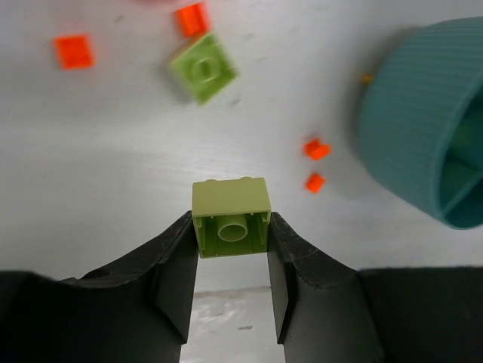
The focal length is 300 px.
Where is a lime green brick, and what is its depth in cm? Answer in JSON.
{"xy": [232, 209], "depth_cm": 11.8}
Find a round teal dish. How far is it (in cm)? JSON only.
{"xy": [419, 132], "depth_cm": 18.8}
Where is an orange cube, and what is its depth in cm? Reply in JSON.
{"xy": [72, 49], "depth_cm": 15.6}
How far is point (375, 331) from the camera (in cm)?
3.4
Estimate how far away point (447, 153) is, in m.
0.217
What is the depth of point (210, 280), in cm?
28.2
